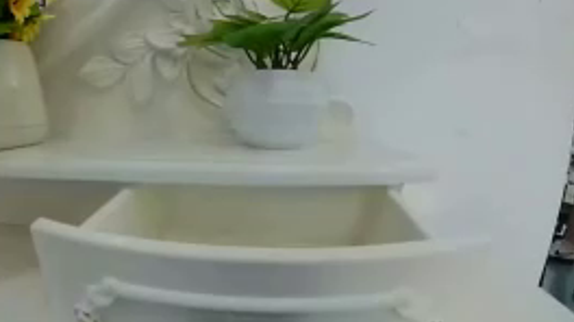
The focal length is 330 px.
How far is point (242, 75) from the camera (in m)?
0.172
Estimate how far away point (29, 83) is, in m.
0.207
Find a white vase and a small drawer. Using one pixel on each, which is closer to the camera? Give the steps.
White vase: at (275, 109), depth ≈ 16.9 cm
Small drawer: at (172, 268), depth ≈ 10.6 cm
Depths: 10.6 < 16.9
Closer to the camera: small drawer
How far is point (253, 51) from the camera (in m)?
0.171
